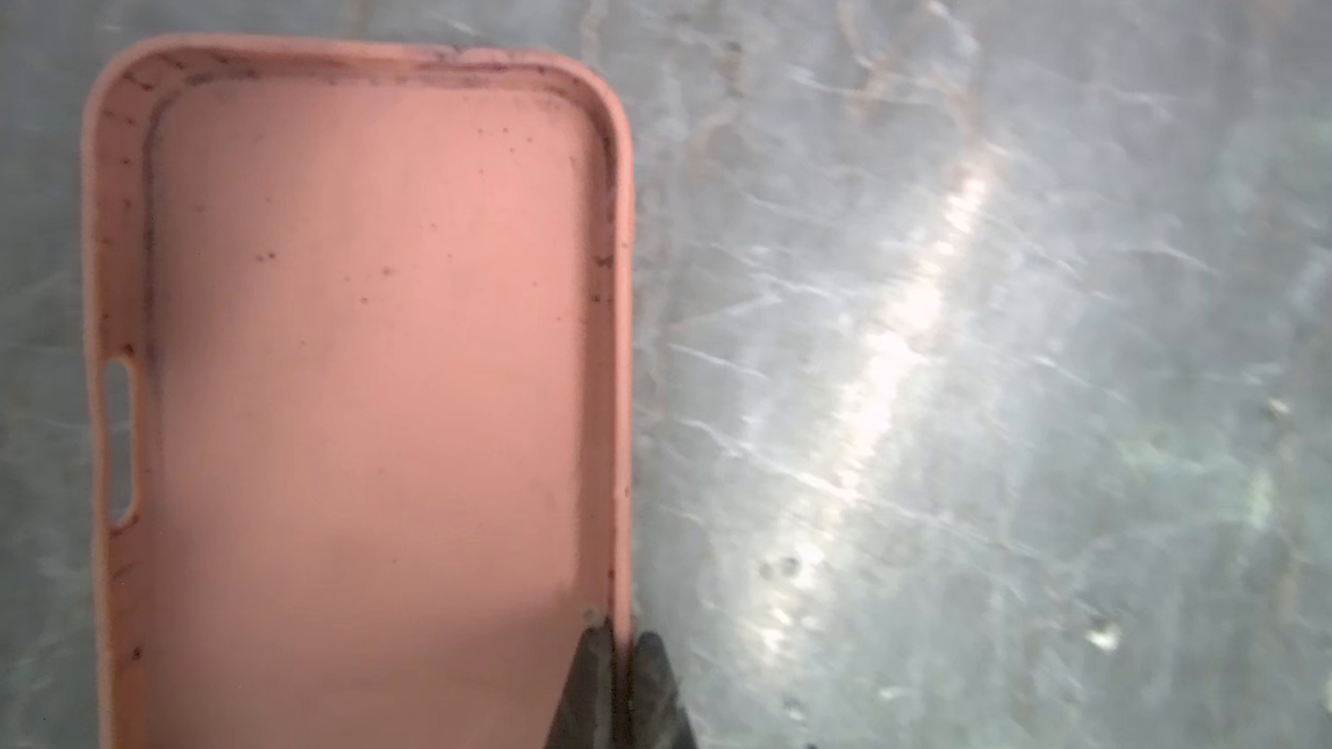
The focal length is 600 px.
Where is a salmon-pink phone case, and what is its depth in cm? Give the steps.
Location: (365, 389)
Endpoints: (97, 446), (629, 446)
Size in the image = 629 - 97 = 532 px
Real size ≈ 8.1 cm
Distance from the camera = focal length × real size / size in the image = 600 × 8.1 / 532 = 9.1 cm
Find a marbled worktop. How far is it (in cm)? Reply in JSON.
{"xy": [1054, 251], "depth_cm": 10.3}
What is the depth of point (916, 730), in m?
0.106
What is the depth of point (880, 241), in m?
0.100
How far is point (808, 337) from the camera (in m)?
0.100
